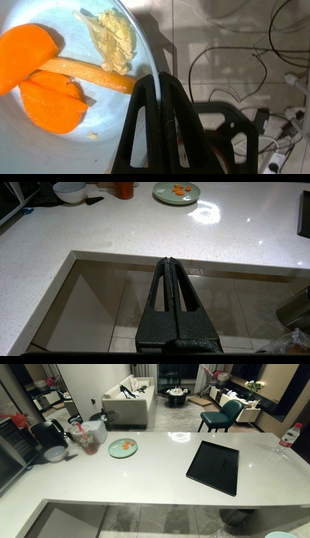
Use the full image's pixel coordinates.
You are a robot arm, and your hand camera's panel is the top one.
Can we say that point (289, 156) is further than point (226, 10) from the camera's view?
Yes

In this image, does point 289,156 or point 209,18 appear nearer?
point 209,18

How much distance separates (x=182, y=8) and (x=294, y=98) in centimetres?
63.5

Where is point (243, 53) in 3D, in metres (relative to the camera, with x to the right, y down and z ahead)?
(0.362, -0.139, 1.148)

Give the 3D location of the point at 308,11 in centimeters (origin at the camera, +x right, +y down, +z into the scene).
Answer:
(58.3, -28.6, 107.5)

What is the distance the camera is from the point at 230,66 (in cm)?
117.3

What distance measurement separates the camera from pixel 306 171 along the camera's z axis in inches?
53.85

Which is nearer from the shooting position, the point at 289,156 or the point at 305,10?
the point at 305,10

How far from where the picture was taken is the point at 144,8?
3.597 ft

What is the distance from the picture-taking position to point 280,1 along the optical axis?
1.066 meters

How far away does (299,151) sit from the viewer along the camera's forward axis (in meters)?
1.330

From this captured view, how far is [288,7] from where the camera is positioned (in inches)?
42.20

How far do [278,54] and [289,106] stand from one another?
262 millimetres

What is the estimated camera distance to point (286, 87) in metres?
1.205

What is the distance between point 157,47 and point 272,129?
66.2cm

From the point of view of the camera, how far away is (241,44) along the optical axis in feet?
3.714

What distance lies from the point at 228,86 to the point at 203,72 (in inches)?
5.16
